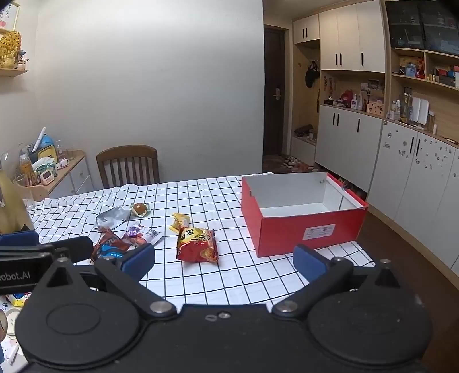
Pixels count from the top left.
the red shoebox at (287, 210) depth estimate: 62.0 cm
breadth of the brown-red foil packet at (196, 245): 8.1 cm
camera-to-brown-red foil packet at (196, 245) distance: 42.2 cm
